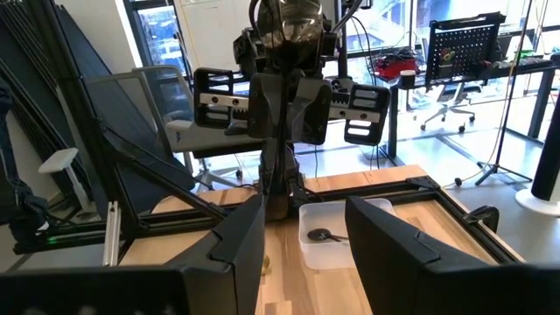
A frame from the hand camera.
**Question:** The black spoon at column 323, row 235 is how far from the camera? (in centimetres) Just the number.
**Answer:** 58.9

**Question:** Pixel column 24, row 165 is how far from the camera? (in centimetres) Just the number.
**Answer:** 242.8

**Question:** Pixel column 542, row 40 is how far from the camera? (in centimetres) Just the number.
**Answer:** 331.6

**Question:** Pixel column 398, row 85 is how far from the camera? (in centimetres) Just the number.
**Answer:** 222.0

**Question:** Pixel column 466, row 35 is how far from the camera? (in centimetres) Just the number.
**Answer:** 195.1

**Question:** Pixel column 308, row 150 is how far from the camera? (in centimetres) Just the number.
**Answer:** 311.5

